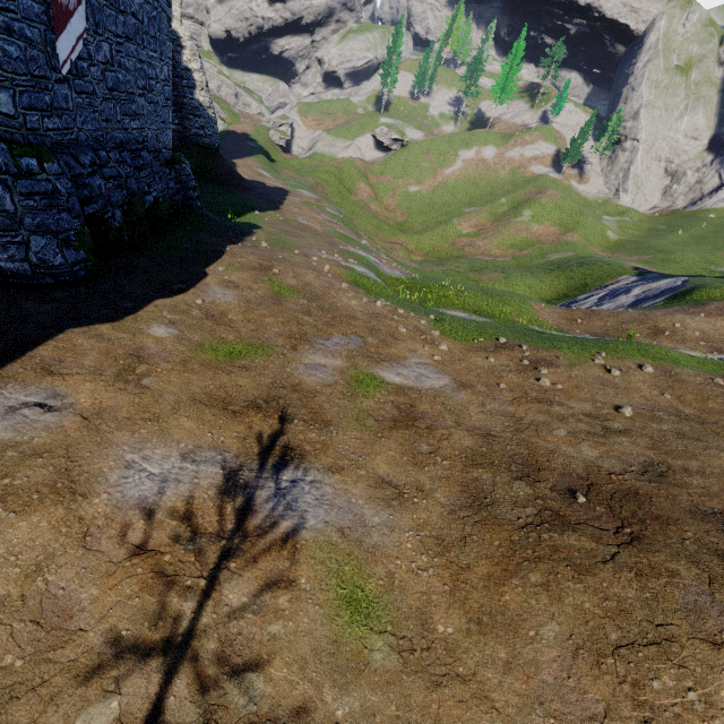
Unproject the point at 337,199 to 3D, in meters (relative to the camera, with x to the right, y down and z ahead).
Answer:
(-3.74, -24.97, 55.69)

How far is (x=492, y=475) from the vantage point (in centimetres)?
677

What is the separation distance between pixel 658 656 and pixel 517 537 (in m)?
1.88

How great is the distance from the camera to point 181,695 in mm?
3754

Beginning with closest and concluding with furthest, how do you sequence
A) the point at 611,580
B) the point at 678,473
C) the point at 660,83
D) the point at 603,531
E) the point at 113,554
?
the point at 113,554
the point at 611,580
the point at 603,531
the point at 678,473
the point at 660,83

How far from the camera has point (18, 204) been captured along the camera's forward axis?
8.03 meters

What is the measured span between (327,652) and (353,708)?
0.58m

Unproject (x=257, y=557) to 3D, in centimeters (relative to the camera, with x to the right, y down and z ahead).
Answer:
(-143, 266, 493)

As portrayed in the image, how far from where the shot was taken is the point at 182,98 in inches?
1176

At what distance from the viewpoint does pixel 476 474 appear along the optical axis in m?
6.80

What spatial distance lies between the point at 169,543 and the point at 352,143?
79.9 meters

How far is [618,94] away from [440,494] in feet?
319

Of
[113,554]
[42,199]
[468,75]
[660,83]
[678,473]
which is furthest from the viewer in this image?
[468,75]

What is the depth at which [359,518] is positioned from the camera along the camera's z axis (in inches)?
227

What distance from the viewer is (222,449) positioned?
20.2ft

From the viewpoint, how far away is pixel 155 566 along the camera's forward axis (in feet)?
14.9

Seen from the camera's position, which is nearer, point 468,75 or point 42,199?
point 42,199

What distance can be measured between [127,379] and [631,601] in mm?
8550

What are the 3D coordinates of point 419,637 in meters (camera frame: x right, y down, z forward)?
(0.73, 3.51, 4.61)

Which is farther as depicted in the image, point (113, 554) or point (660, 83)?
point (660, 83)

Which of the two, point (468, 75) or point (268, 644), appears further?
point (468, 75)

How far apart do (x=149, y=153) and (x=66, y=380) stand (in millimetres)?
12029

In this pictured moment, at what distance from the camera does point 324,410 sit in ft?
25.4
